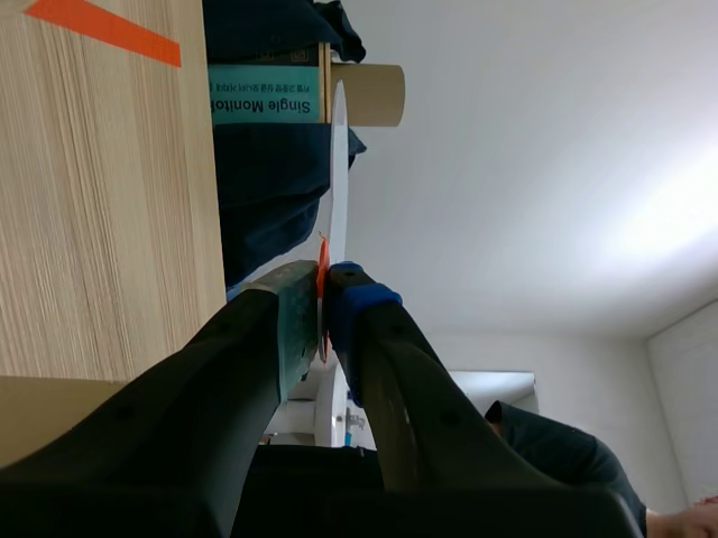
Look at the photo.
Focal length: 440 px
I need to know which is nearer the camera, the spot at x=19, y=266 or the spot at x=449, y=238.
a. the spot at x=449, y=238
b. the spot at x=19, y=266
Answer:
b.
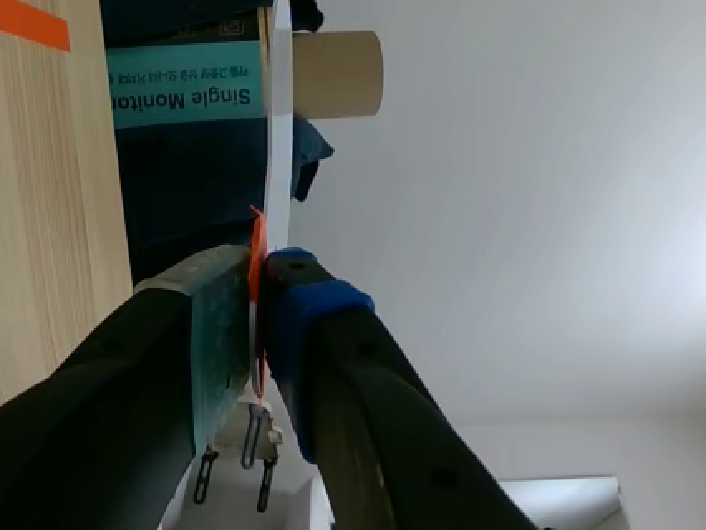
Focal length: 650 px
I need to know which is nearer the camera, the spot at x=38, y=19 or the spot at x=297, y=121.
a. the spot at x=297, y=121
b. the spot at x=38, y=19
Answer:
b.
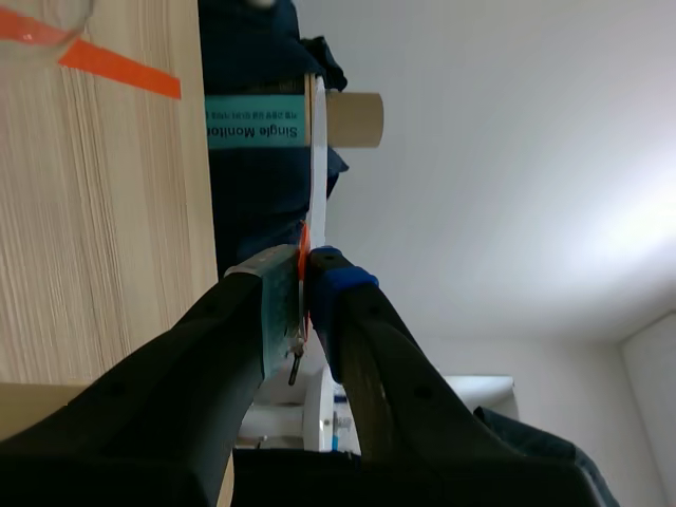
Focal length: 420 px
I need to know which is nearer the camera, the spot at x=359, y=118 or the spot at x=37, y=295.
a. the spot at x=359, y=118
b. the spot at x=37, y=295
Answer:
b.
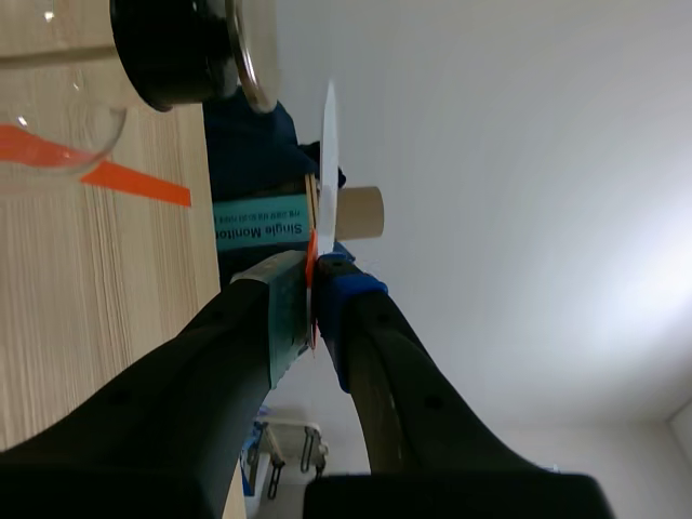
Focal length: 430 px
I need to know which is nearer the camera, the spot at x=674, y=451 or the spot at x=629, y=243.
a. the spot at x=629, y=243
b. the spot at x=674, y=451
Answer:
a.
